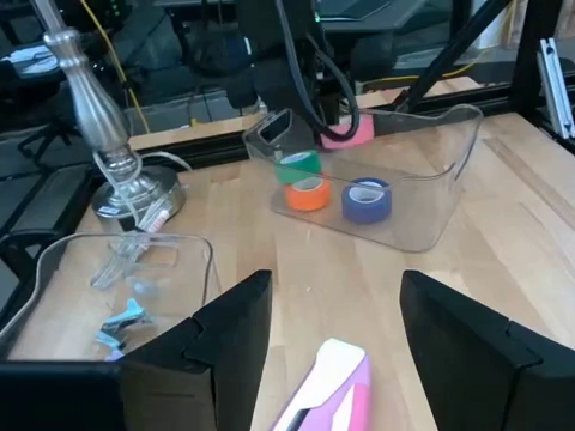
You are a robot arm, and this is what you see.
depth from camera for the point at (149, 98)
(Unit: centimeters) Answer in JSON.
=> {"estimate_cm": 331.3}
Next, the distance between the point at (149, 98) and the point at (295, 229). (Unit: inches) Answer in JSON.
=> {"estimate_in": 126.7}
